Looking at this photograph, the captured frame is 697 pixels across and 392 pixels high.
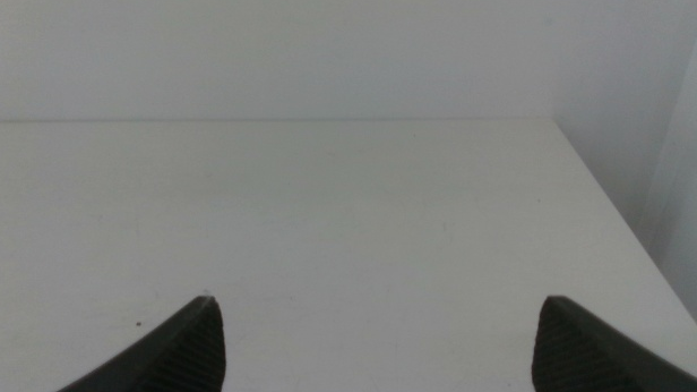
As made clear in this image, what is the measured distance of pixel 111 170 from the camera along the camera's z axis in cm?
53.0

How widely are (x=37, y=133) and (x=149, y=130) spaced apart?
122mm

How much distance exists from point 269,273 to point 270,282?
0.038 feet

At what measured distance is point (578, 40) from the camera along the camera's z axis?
58.8cm

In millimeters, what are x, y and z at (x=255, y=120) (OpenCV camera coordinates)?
(-116, -94, 639)

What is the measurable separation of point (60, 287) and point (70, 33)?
0.360 meters

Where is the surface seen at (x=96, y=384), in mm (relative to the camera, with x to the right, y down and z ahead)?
(-38, 29, 79)

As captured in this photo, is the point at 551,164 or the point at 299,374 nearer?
the point at 299,374

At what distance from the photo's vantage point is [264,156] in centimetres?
55.6

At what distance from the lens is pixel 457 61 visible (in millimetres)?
608

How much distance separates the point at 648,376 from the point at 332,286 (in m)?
0.306

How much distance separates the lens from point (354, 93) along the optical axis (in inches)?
25.00

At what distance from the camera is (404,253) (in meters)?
0.410

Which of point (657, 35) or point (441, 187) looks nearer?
point (441, 187)

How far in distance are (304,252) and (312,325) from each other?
0.265 ft

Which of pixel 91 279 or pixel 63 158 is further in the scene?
pixel 63 158

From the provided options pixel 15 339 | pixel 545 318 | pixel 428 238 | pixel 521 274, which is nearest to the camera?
pixel 545 318

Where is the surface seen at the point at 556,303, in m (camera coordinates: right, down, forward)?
(0.044, 0.023, 0.109)

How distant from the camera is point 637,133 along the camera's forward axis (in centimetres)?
64.9

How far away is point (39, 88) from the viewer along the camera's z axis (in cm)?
64.6

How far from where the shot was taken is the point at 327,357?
1.063 ft

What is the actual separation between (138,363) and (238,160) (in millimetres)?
476

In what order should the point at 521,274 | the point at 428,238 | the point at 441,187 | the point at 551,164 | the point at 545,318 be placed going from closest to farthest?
the point at 545,318
the point at 521,274
the point at 428,238
the point at 441,187
the point at 551,164
